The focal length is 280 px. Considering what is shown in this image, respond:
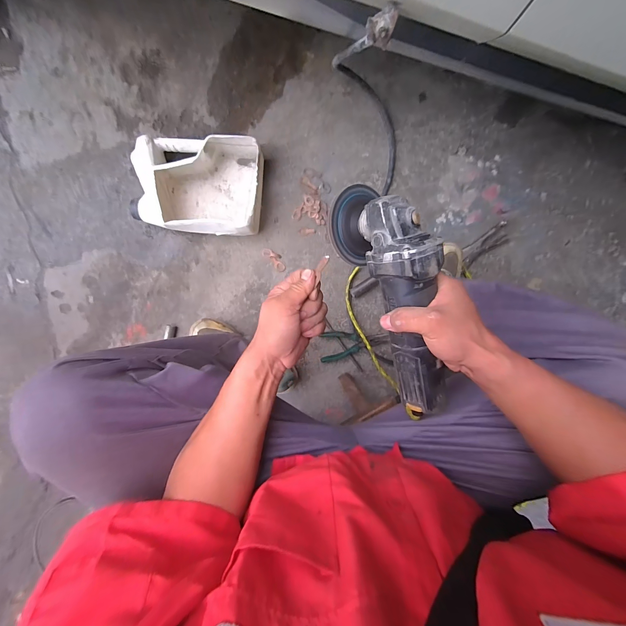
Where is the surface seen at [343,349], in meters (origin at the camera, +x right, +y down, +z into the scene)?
(0.081, 0.099, 0.766)

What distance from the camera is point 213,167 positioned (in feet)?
2.310

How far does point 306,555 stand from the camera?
0.197 m

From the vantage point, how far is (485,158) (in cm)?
72.2

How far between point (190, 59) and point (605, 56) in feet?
5.021

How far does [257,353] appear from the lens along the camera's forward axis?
1.064ft

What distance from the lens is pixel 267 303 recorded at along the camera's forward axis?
0.320m

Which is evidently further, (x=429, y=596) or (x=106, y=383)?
(x=106, y=383)

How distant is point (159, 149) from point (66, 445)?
0.642 m

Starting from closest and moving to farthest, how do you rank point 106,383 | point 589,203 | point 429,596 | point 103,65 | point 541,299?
point 429,596
point 106,383
point 541,299
point 103,65
point 589,203

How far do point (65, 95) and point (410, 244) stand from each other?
886 mm

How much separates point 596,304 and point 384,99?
2.607 feet

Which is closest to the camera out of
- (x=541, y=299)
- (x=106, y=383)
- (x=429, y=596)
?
(x=429, y=596)

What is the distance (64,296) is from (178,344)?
462mm

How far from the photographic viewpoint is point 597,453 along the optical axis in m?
0.250

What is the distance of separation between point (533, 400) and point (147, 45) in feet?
3.282

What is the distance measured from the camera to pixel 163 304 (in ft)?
2.423

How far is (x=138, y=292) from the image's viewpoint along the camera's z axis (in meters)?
0.738

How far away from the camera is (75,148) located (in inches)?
26.61

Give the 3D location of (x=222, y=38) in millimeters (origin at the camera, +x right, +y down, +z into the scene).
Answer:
(-215, -654, 678)

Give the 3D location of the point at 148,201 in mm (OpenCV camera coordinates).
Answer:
(-367, -250, 637)

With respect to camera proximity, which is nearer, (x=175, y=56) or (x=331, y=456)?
(x=331, y=456)
